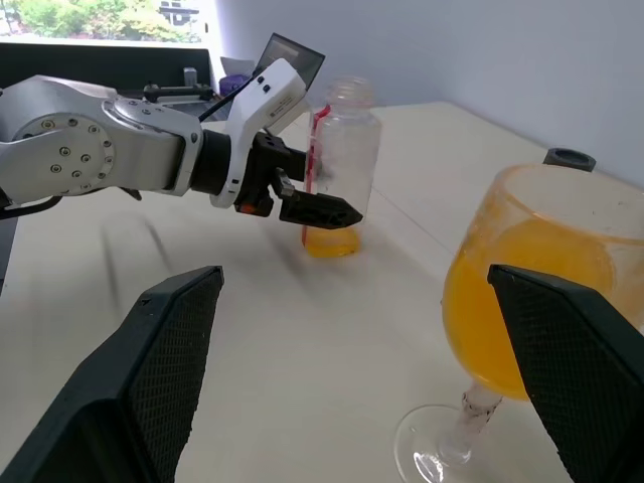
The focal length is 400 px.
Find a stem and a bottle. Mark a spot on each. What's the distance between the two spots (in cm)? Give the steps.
Stem: at (481, 401), depth ≈ 17.5 cm
Bottle: at (345, 130), depth ≈ 30.8 cm
Gap in the image plane ≈ 16.5 cm
Depth gap = 30.8 − 17.5 = 13.3 cm
Straight-line distance = √(gap in the image plane² + depth gap²) = √(16.5² + 13.3²) = 21.2 cm
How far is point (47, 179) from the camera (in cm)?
24.1
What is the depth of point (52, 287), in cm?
31.2
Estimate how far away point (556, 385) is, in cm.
7.6
